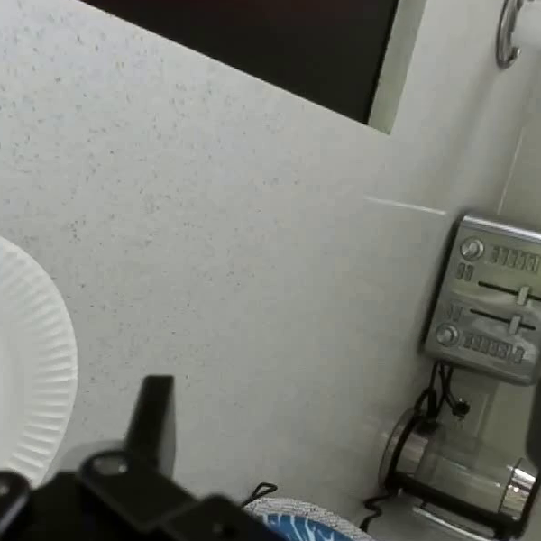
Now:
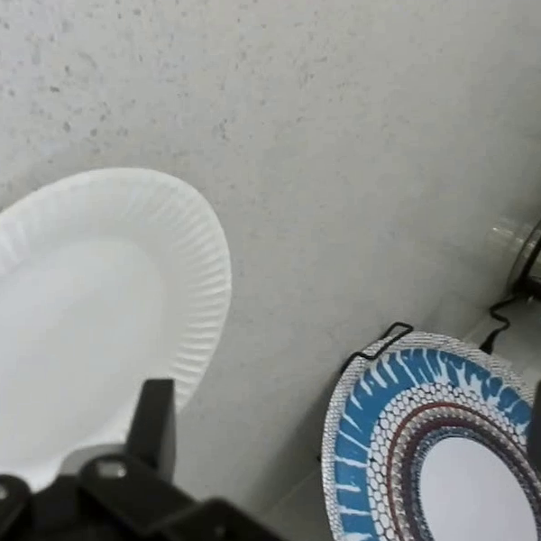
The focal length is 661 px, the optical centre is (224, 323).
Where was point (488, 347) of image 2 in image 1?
[363, 528]
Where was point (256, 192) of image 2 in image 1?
[106, 298]
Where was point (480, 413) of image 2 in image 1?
out of view
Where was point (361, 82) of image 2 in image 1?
[204, 226]
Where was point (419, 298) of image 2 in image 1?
[285, 465]
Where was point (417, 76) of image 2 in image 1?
[257, 237]
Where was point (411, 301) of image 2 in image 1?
[277, 467]
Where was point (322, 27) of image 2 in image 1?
[164, 168]
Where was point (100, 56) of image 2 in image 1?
out of view
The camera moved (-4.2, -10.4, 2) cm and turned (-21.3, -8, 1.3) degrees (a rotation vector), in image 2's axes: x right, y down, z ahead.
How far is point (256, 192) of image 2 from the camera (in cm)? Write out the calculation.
Same point in image 1: (106, 298)
Lens distortion: small
With the camera's turn undone = (106, 298) rotated by (21.3, 8, -1.3) degrees = (191, 40)
Parallax in y = 40 - 192 = -152 px
Pixels from centre = 40 - 323 = -283 px
Depth = (focal length · move down - pixels from centre · move ahead) / parallax = (661 · (-10.4) - (-283) · 2) / (-152) = (-6874.4 - (-566)) / (-152) = -6308.4 / (-152) = 41.5 cm
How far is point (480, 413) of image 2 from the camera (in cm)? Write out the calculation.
Same point in image 1: out of view, so can't triangulate
Depth ≈ 77.6 cm
